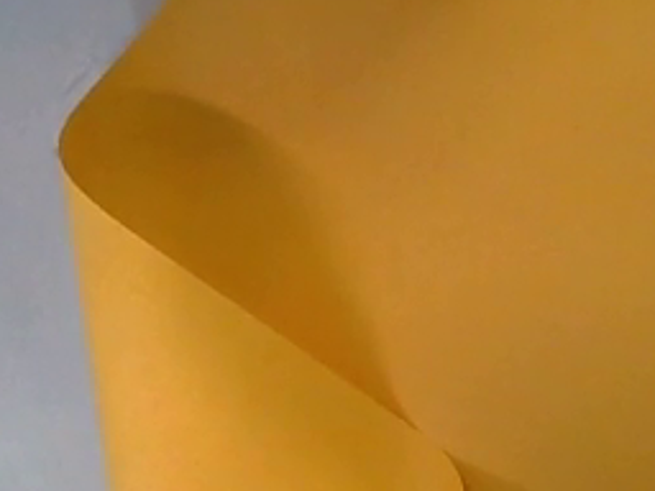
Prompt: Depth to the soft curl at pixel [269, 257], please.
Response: roughly 108 mm

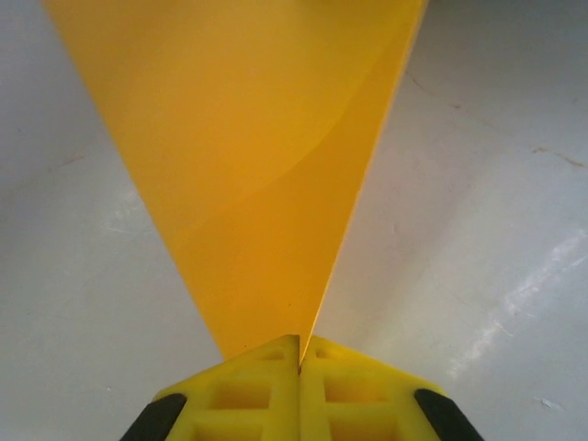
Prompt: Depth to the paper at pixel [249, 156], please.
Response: roughly 109 mm

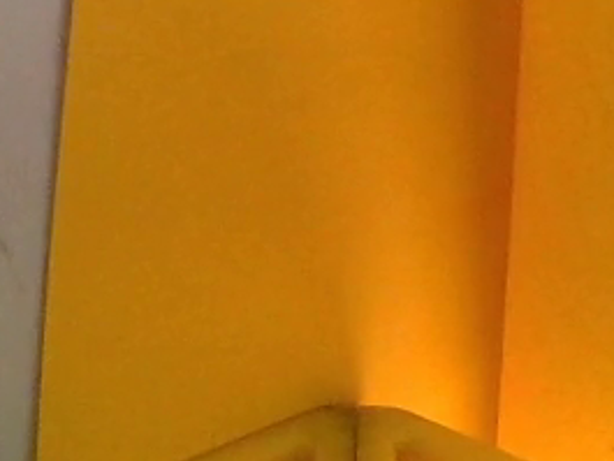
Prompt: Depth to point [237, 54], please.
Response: roughly 66 mm

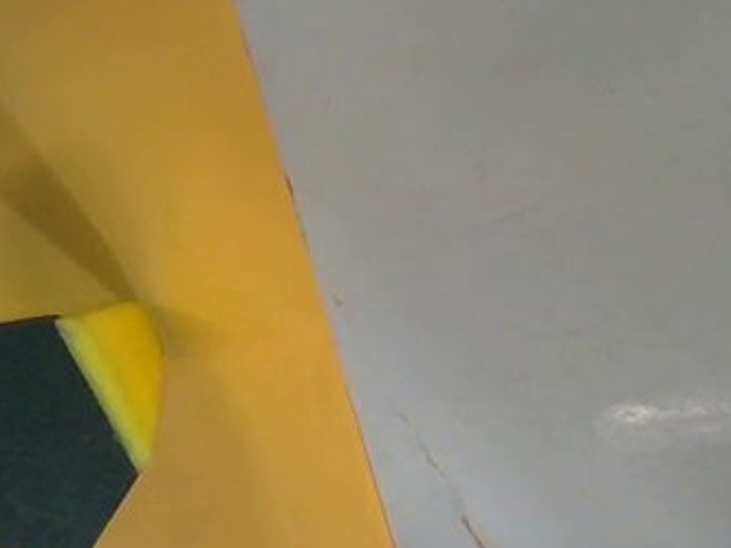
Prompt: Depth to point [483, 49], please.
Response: roughly 124 mm

